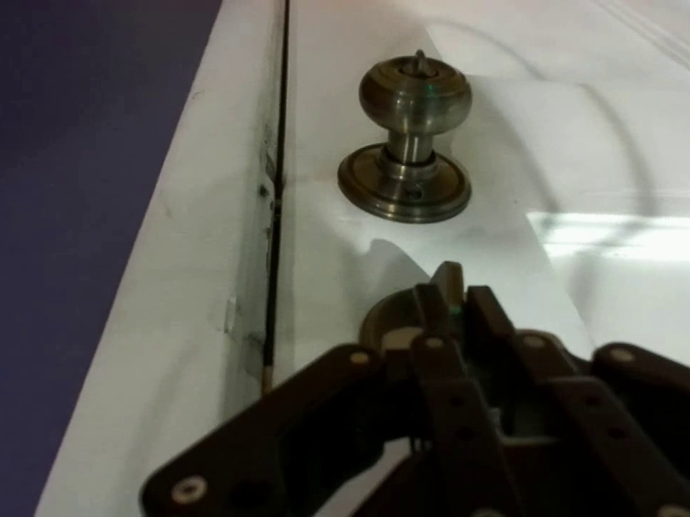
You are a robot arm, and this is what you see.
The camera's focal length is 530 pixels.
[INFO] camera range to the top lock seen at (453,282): 6.8 inches
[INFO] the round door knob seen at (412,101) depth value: 9.0 inches
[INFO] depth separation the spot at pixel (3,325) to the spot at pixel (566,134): 6.2 inches
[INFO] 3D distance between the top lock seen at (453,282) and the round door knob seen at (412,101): 3.8 inches
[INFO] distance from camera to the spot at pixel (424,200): 10.0 inches
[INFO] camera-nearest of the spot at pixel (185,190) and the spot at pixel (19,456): the spot at pixel (19,456)
